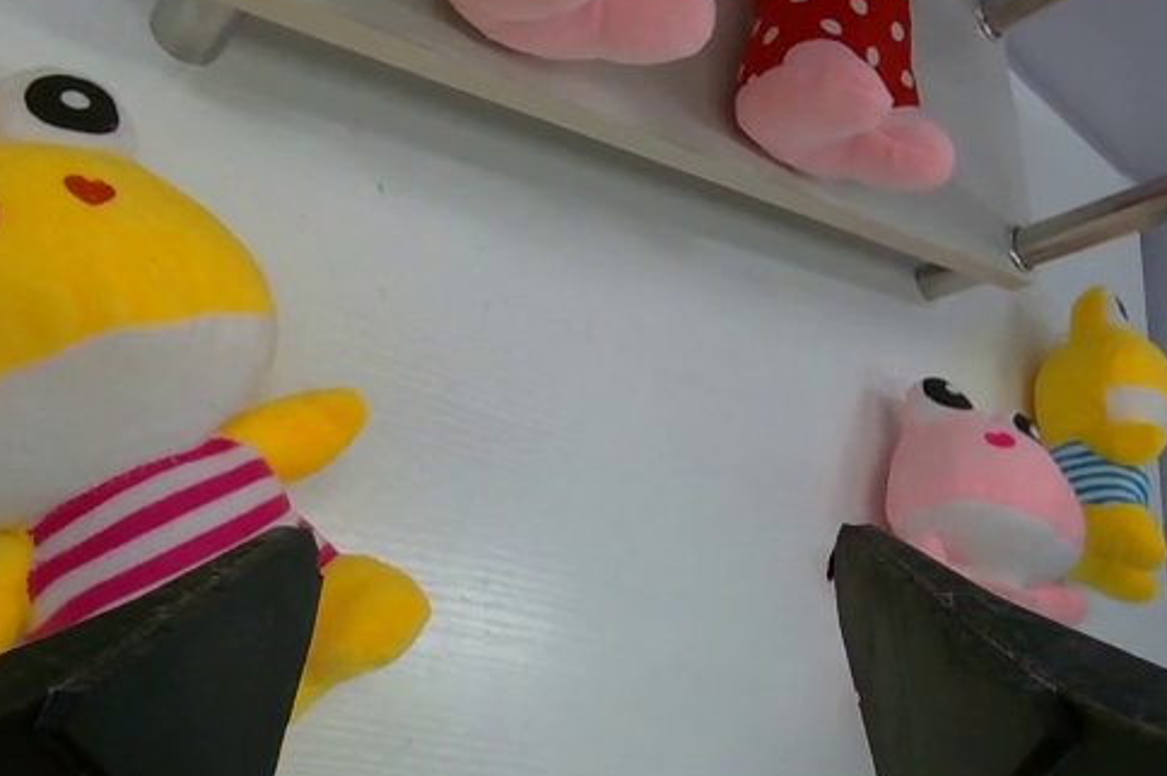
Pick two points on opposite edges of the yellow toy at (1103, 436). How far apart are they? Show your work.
Actual size ≈ 19.4 cm
Endpoints: (1092, 586), (1114, 300)
Size in the image = √((1114 - 1092)² + (586 - 300)²) = 287 px
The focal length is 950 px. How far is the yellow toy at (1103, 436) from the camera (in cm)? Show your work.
Distance = focal length × actual size / size in the image = 950 × 19.4 / 287 = 64.2 cm
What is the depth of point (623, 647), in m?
0.402
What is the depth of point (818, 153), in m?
0.400
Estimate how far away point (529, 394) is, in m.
0.395
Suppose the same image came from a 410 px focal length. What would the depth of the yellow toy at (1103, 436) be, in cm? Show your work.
Distance = focal length × actual size / size in the image = 410 × 19.4 / 287 = 27.7 cm
